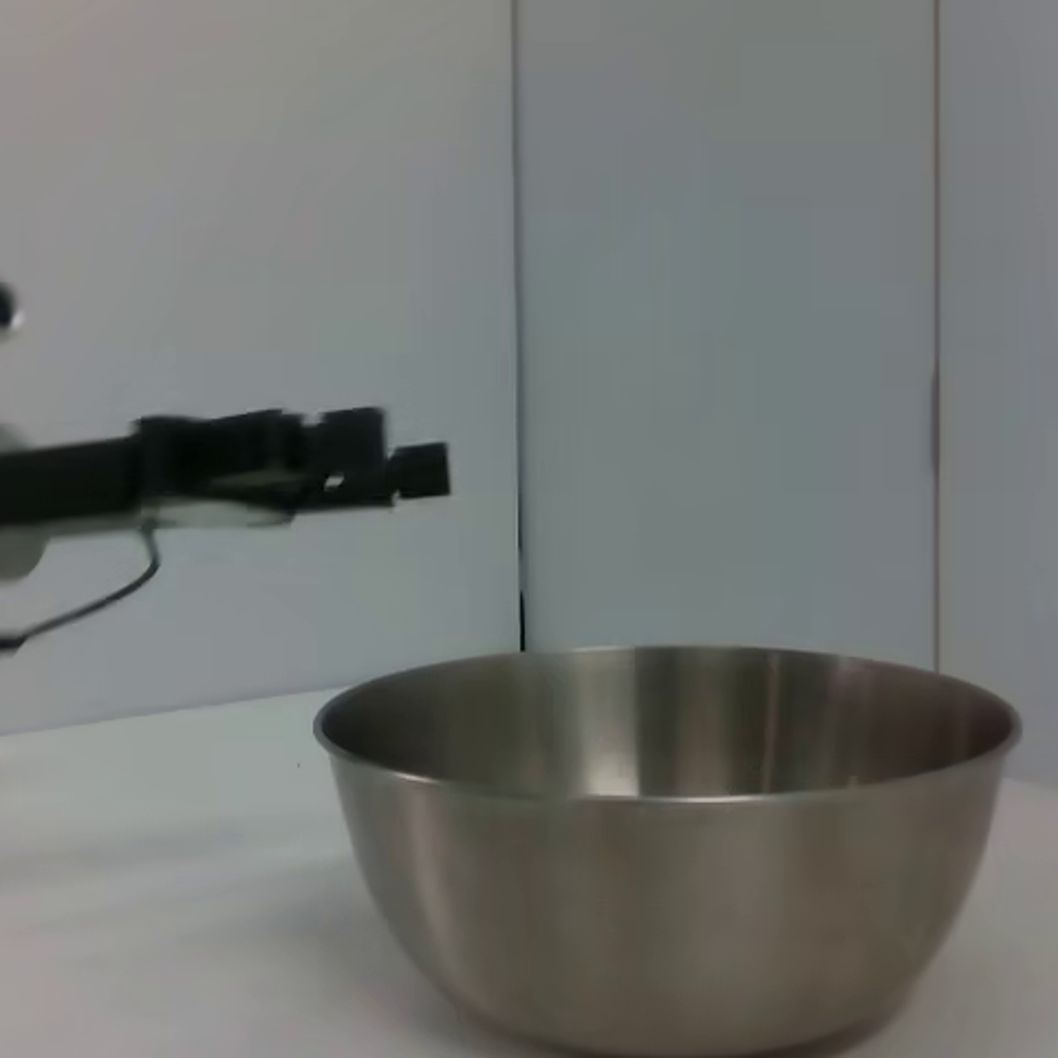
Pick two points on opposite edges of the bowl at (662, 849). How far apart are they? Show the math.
Physical size ≈ 17.3 cm
Edges: (355, 851), (981, 851)
Size in the image = 981 - 355 = 626 px
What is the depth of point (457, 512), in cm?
98.7
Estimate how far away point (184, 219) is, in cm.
84.6
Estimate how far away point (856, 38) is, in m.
0.709
